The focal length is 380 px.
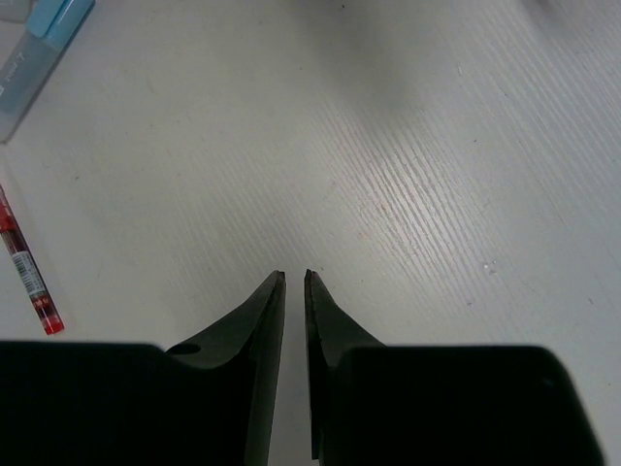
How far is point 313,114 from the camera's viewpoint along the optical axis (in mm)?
237

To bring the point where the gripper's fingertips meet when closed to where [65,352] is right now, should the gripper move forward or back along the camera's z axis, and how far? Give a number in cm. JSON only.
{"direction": "back", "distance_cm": 11.6}

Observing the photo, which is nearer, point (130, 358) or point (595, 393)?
point (130, 358)

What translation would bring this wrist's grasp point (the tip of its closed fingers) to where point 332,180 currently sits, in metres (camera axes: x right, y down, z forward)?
(0.020, -0.053, 0.086)

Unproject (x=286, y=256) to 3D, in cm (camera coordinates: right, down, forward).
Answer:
(-1.5, 1.1, 23.7)

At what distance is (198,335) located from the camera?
0.085 metres

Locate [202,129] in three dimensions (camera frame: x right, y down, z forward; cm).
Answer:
(-7.0, -7.1, 24.5)

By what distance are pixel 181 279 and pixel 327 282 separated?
94mm

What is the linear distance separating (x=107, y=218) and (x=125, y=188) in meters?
0.024

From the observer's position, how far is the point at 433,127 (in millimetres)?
229

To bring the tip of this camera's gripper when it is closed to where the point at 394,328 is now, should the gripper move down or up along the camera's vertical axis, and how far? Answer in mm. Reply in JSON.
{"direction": "down", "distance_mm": 38}

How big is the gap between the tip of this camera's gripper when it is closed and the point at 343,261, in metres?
0.088

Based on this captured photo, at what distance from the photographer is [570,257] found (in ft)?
0.721

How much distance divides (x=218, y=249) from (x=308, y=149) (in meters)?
0.085

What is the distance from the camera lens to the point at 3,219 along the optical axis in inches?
9.94

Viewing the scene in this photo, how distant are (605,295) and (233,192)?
0.754 ft

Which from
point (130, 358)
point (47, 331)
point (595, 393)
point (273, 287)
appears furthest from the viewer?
point (47, 331)

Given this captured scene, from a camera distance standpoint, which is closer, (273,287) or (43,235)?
(273,287)

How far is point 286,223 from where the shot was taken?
0.780 ft

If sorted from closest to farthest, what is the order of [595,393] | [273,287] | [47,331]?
[273,287] < [595,393] < [47,331]

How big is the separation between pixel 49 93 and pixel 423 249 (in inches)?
10.61

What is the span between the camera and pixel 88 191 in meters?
0.252

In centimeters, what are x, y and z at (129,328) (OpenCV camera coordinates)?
(-11.9, 5.9, 24.7)

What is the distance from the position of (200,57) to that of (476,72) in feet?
0.571

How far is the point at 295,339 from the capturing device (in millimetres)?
236

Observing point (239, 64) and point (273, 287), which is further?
point (239, 64)

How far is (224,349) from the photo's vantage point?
0.075m
